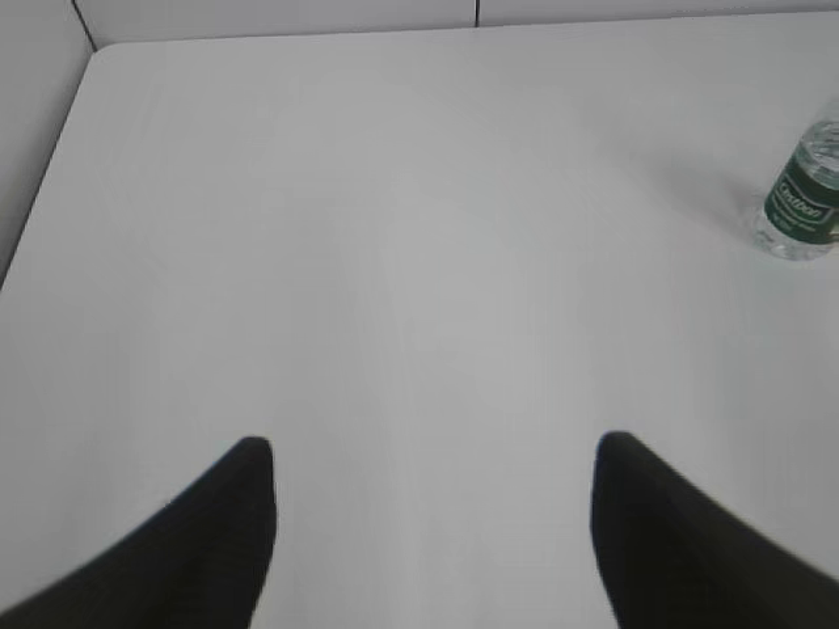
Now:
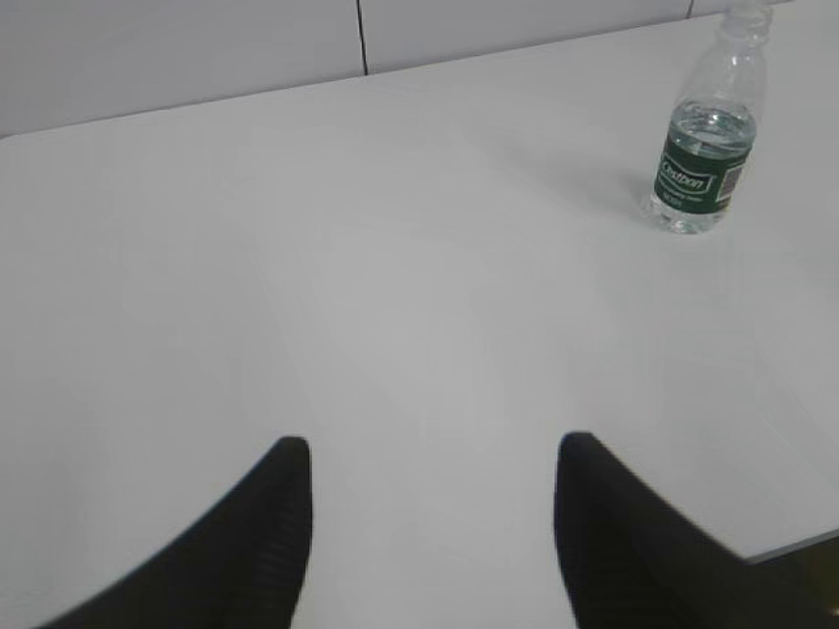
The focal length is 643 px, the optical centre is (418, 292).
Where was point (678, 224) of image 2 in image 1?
[780, 248]
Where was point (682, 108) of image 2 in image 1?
[817, 127]
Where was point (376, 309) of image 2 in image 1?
[449, 287]
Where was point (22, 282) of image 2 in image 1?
[113, 200]
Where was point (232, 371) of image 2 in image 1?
[301, 326]
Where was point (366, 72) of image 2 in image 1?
[476, 24]
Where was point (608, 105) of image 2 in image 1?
[729, 99]
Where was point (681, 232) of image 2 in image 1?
[781, 257]
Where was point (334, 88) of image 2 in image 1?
[440, 37]
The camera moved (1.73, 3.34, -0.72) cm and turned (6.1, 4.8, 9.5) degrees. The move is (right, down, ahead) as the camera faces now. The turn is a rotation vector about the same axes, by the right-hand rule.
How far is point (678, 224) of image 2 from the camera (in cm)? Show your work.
Same point in image 1: (780, 248)
Lens distortion: small
With the camera's turn undone = (780, 248) rotated by (-6.1, -4.8, -9.5) degrees = (704, 265)
Parallax in y = 265 − 224 = 41 px
Pixels from centre = 265 − 292 = -27 px
Depth = (focal length × move down − pixels from centre × move ahead) / parallax = (643 × 3.34 − (-27) × (-0.72)) / 41 = (2147.62 − 19.44) / 41 = 2128.18 / 41 = 51.9 cm
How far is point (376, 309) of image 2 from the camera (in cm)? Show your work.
Same point in image 1: (449, 287)
Lens distortion: small
With the camera's turn undone = (449, 287) rotated by (-6.1, -4.8, -9.5) degrees = (400, 355)
Parallax in y = 355 − 309 = 46 px
Pixels from centre = 355 − 292 = 63 px
Depth = (focal length × move down − pixels from centre × move ahead) / parallax = (643 × 3.34 − 63 × (-0.72)) / 46 = (2147.62 − (-45.36)) / 46 = 2192.98 / 46 = 47.7 cm
